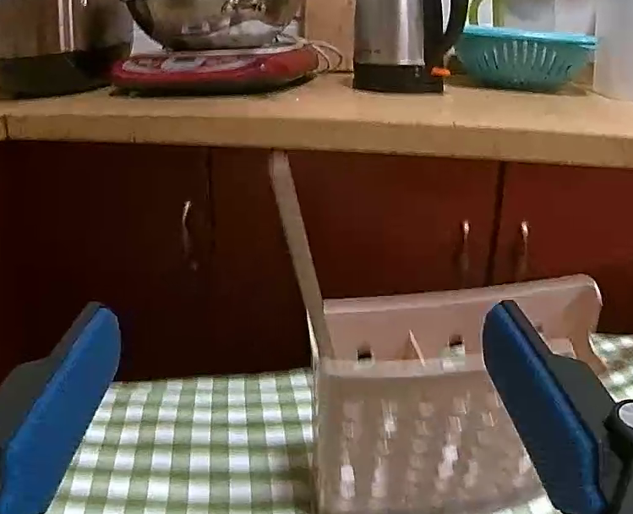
Check if the teal colander near x=522, y=55 is closer to camera than the pale pink perforated utensil holder near x=414, y=430. (yes/no)
=> No.
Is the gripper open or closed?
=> The gripper is open.
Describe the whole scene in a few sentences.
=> A gripper with blue pads reaches toward a pale plastic rack or basket on a green and white checkered cloth. Behind it are dark red cabinets with metal handles under a light brown counter. On the counter are a red appliance with a shiny bowl on it, a silver and black kettle and a teal basket with holes.
